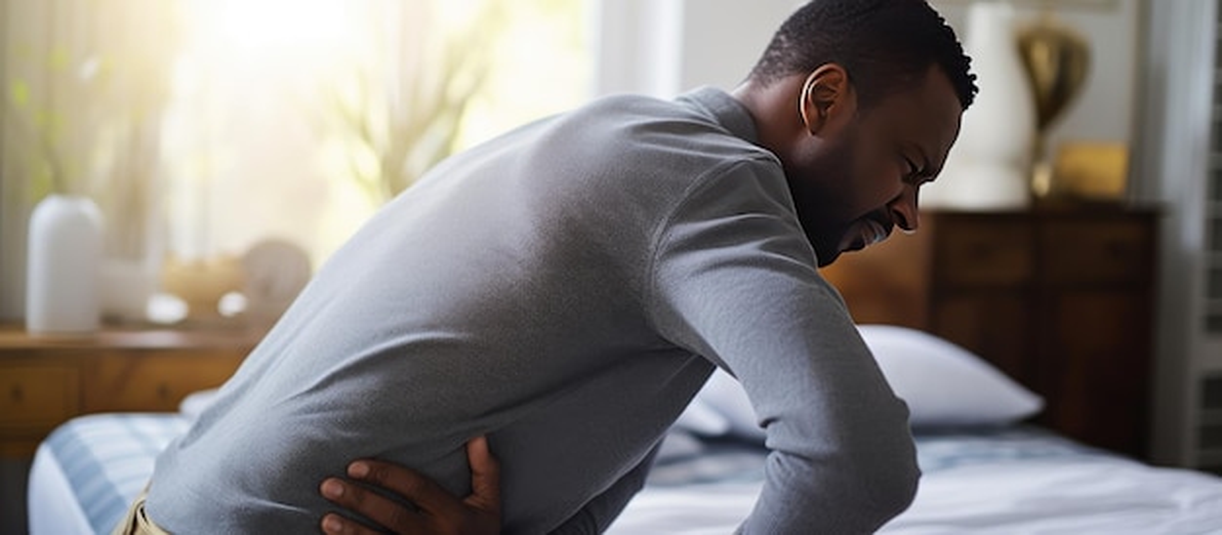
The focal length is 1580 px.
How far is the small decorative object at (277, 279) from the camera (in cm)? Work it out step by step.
Endpoints: (265, 239), (265, 330)
True span ~ 20.6 cm
Span in pixels = 330 - 239 = 91 px
Distance = focal length * true span / span in pixels = 1580 * 20.6 / 91 = 357.7 cm
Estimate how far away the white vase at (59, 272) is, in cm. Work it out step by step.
Endpoints: (67, 195), (62, 332)
True span ~ 28.9 cm
Span in pixels = sqrt((67 - 62)**2 + (332 - 195)**2) = 137 px
Distance = focal length * true span / span in pixels = 1580 * 28.9 / 137 = 333.3 cm
